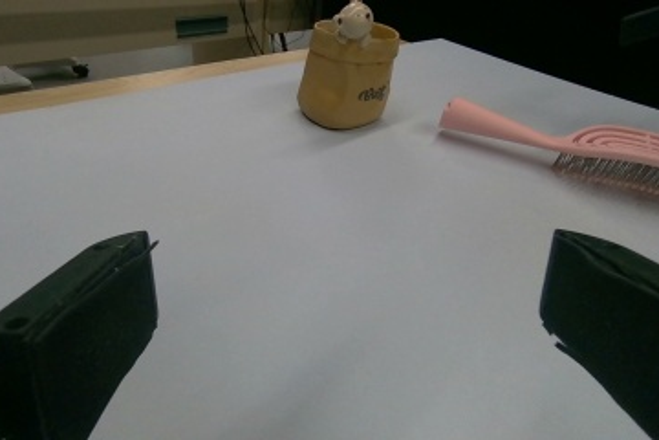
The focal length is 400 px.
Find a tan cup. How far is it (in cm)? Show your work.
Position in the image: (346, 70)
Endpoints: (336, 127), (354, 41)
Apparent size = √((354 − 336)² + (127 − 41)²) = 88 px
Physical size ≈ 7.1 cm
Distance from the camera = focal length × physical size ÷ apparent size = 400 × 7.1 ÷ 88 = 32.3 cm
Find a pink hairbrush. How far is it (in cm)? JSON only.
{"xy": [619, 156], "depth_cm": 31.1}
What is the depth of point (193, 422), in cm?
14.9
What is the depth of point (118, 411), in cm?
15.0
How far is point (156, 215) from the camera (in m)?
0.24
